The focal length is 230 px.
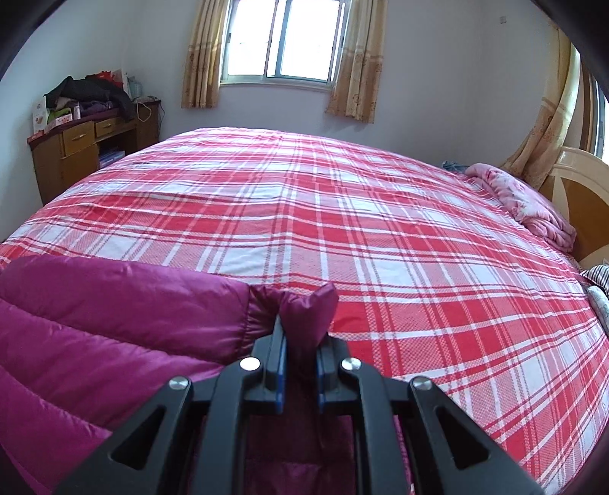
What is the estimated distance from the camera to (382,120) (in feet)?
4.95

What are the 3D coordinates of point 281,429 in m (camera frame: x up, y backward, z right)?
(-0.085, -0.096, -0.008)

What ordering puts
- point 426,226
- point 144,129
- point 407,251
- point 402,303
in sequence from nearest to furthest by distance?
point 402,303, point 407,251, point 426,226, point 144,129

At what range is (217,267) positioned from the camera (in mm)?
215

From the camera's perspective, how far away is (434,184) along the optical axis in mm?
607

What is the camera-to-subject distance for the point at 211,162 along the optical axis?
485 mm

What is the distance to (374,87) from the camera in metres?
1.30

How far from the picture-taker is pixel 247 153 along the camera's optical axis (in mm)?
571

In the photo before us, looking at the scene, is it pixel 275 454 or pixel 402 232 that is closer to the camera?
pixel 275 454

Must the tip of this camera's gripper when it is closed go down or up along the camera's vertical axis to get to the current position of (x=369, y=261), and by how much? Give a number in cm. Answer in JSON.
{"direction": "up", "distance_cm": 3.6}

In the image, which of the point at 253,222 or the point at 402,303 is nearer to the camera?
the point at 402,303

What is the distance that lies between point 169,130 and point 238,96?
71.2 centimetres

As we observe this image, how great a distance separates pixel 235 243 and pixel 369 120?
1.72 m

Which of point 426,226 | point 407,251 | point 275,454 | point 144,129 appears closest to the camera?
point 275,454

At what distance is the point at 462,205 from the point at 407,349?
0.55 meters

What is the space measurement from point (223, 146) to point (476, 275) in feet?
2.32

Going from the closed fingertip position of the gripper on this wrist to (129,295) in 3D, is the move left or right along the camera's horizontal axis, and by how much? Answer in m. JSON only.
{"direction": "left", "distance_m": 0.124}

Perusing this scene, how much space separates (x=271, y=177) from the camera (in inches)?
16.41

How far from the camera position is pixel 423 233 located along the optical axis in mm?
325

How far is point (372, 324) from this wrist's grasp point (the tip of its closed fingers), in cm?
8.2

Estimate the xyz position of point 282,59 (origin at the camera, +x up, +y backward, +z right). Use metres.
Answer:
(1.627, -1.382, -0.113)

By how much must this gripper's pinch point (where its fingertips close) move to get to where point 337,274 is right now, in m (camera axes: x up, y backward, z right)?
(0.023, -0.097, 0.039)

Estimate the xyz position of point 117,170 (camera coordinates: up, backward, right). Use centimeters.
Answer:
(22.5, -42.4, -44.7)

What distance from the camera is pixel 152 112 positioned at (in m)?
1.43

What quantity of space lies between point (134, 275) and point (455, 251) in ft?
1.29

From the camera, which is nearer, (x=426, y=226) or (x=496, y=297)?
(x=496, y=297)

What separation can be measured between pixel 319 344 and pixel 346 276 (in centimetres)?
14.1
